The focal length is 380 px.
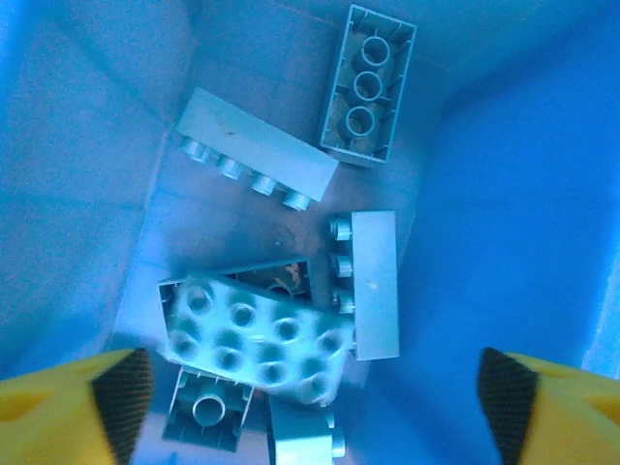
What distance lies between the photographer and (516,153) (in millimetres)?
130

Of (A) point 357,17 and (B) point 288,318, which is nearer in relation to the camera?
(B) point 288,318

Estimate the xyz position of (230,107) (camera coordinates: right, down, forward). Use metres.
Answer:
(-0.032, -0.050, 0.151)

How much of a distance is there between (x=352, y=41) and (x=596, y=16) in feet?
0.308

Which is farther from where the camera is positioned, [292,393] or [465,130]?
[465,130]

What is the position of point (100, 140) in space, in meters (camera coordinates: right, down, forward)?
(-0.062, -0.027, 0.110)

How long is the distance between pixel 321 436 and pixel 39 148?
0.117m

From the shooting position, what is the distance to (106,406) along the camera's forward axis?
0.079 meters

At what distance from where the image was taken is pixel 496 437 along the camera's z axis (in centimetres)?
9.2

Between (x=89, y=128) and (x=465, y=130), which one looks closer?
(x=89, y=128)

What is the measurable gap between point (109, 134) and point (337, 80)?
0.310 feet

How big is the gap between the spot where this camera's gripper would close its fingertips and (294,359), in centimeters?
4.8

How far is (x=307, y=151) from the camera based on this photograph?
0.156 metres

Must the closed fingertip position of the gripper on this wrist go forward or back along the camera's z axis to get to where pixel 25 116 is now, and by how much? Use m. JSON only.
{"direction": "back", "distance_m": 0.017}

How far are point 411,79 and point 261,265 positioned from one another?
0.120 metres

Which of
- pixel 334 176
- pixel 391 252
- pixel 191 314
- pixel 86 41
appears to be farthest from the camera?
pixel 334 176

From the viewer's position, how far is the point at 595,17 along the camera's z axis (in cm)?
11.3

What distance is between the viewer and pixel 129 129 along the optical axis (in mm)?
129

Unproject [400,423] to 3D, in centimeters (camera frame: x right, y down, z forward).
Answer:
(3.8, 8.0, 15.6)

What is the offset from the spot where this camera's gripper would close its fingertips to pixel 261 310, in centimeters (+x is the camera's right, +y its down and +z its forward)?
(-1.9, -0.6, 4.4)

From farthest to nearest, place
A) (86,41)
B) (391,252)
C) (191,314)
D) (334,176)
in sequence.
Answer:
(334,176)
(391,252)
(191,314)
(86,41)

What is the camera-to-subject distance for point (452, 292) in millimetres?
145

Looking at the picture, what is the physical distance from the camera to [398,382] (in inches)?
6.54

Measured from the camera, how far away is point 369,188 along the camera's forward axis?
19.1 centimetres

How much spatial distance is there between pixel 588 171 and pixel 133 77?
13.7 centimetres

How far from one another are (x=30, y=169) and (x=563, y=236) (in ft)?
0.438

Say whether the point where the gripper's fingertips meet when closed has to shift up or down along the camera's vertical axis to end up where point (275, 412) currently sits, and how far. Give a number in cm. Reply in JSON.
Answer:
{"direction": "down", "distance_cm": 3.2}
